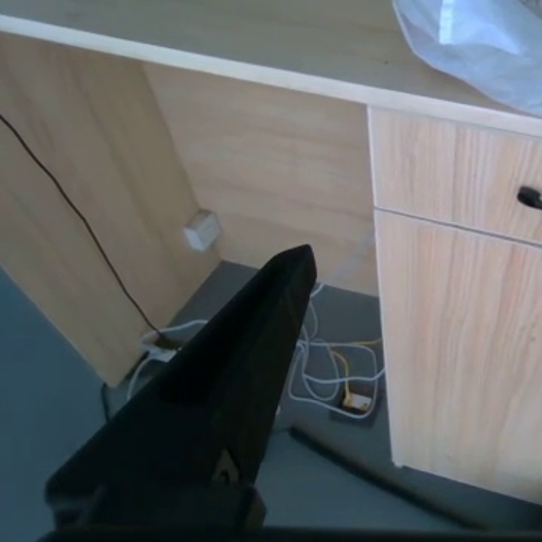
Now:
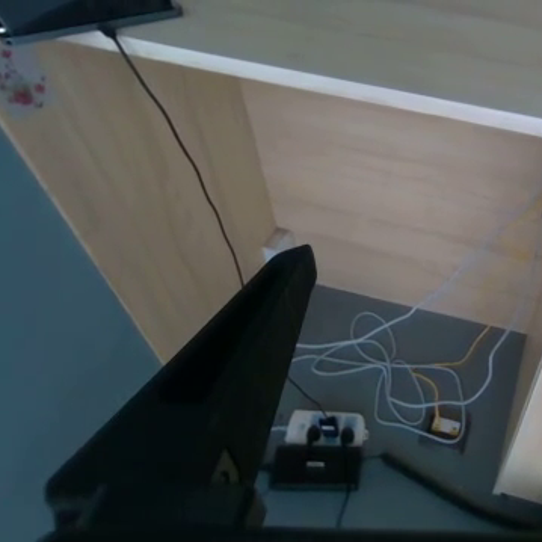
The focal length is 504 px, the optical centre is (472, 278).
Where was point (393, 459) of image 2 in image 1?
[300, 433]
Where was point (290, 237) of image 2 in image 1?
[213, 218]
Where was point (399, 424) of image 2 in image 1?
[311, 400]
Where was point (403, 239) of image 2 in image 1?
[317, 218]
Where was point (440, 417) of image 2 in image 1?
[351, 393]
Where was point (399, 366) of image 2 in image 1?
[318, 344]
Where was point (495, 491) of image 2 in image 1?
[396, 463]
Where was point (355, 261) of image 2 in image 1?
[277, 242]
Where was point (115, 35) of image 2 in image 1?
out of view
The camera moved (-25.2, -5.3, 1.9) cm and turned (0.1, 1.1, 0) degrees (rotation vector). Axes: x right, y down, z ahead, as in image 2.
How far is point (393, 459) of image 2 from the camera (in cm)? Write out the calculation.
In image 1: (300, 433)
Lens distortion: small
Corrected for the turn = (300, 433) rotated by (-0.1, -1.1, 0) degrees = (289, 435)
Shift in x = 289 - 393 = -104 px
Pixels from centre = 289 - 472 = -183 px
Depth = (focal length · move right - pixels from centre · move ahead) / shift = (504 · (-25.2) - (-183) · 1.9) / (-104) = (-12700.8 - (-347.7)) / (-104) = -12353.1 / (-104) = 118.8 cm
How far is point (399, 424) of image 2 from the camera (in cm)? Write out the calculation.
In image 1: (311, 400)
Lens distortion: small
Corrected for the turn = (311, 400) rotated by (-0.1, -1.1, 0) degrees = (300, 402)
Shift in x = 300 - 399 = -99 px
Pixels from centre = 300 - 472 = -172 px
Depth = (focal length · move right - pixels from centre · move ahead) / shift = (504 · (-25.2) - (-172) · 1.9) / (-99) = (-12700.8 - (-326.8)) / (-99) = -12374 / (-99) = 125.0 cm
